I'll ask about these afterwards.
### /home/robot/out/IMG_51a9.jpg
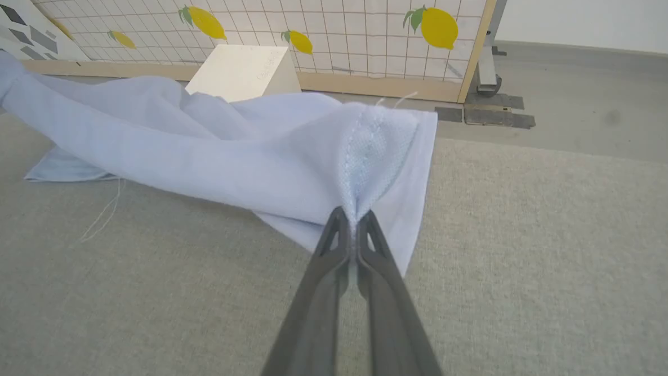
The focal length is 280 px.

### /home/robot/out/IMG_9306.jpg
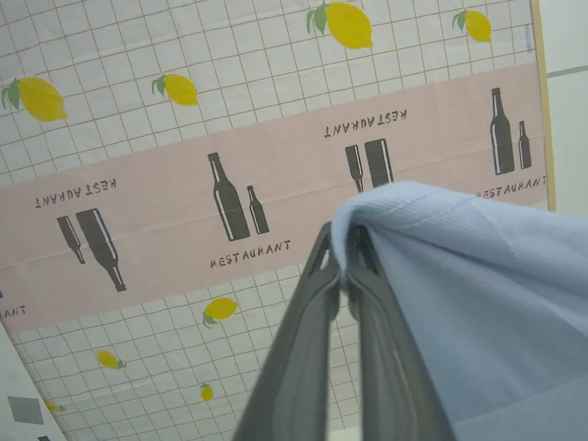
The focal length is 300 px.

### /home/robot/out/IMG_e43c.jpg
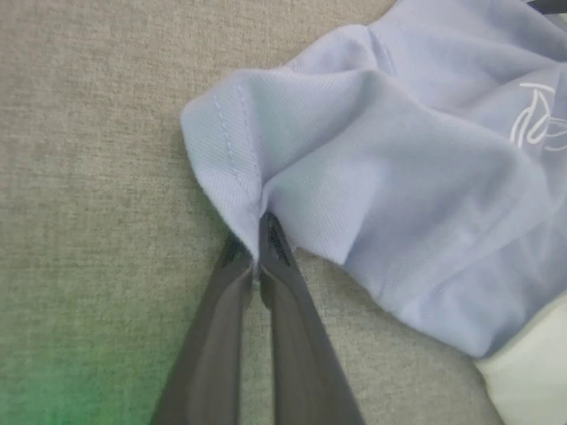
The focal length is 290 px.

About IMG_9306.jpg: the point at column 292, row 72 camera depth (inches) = 21.8
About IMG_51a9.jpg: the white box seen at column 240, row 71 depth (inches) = 26.9
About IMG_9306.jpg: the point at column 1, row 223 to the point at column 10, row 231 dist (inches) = 0.9
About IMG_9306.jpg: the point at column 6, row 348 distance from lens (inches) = 27.5
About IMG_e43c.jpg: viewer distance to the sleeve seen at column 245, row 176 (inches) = 3.7
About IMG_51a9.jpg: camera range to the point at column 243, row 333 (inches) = 6.9
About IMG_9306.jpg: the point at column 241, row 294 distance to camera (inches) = 26.1
